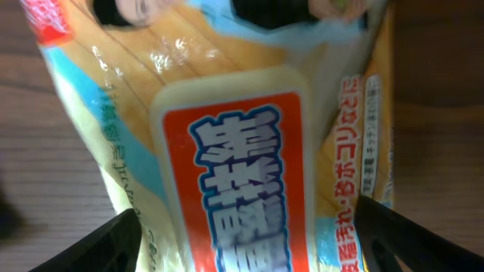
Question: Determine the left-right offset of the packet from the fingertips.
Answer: 0.3 cm to the left

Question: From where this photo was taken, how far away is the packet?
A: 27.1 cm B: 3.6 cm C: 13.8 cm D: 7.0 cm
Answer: D

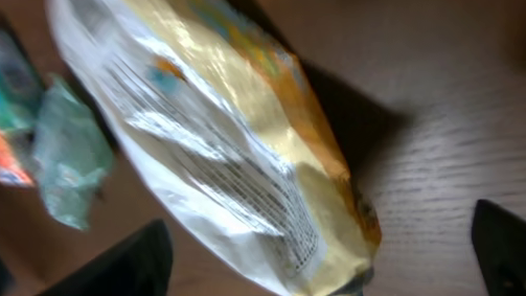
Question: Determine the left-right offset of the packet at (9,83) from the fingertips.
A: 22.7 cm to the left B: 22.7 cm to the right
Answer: A

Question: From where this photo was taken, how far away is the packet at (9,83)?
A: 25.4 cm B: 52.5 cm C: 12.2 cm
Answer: A

